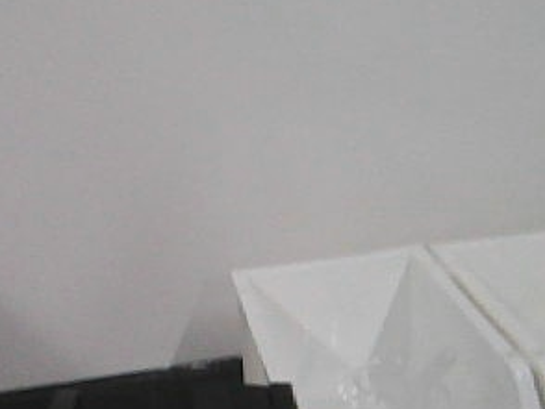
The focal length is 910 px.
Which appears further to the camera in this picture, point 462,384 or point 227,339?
point 227,339

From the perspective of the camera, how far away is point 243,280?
28.33 inches

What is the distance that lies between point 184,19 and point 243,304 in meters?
0.23

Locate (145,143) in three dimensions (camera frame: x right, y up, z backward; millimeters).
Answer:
(-102, 50, -736)

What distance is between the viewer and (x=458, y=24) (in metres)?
0.75

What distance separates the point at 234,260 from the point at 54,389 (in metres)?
0.20

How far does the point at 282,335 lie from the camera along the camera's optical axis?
0.73m

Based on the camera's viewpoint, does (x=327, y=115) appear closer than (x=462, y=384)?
No

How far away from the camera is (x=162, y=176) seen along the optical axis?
0.75 meters

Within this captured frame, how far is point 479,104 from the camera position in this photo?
0.78 metres

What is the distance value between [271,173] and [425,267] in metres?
0.15

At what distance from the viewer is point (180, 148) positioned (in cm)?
74.3

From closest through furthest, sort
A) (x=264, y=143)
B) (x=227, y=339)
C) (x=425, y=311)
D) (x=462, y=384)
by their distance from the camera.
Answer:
(x=462, y=384) < (x=425, y=311) < (x=264, y=143) < (x=227, y=339)

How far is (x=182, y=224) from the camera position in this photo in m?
0.77

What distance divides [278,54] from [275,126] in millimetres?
59

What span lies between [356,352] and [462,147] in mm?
195

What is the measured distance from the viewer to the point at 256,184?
2.513 ft

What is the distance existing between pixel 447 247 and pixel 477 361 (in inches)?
6.04

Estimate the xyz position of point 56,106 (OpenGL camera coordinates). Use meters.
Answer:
(-0.170, 0.078, -0.711)

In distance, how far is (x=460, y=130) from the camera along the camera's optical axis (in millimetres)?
785

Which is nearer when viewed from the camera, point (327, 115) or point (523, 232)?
point (327, 115)

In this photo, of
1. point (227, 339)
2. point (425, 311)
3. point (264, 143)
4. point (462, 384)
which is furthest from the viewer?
point (227, 339)

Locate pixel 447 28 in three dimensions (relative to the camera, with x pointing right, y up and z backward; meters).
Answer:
(0.138, 0.140, -0.752)
